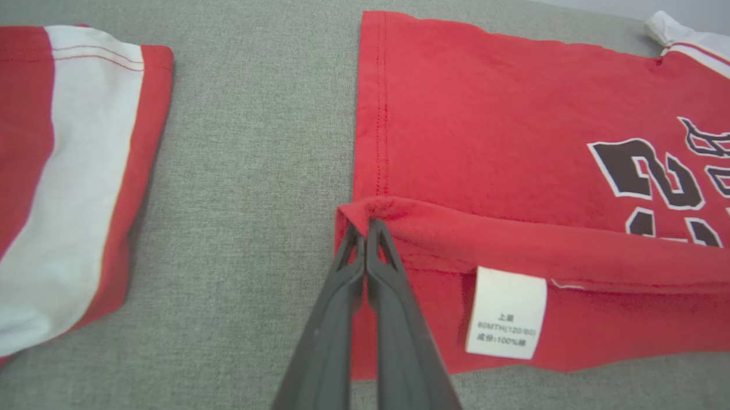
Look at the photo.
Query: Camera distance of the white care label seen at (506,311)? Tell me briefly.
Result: Somewhere near 4.0 inches.
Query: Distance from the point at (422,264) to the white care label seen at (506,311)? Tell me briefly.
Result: 1.3 inches or so.
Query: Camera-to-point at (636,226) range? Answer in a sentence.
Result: The point at (636,226) sits about 5.6 inches away.
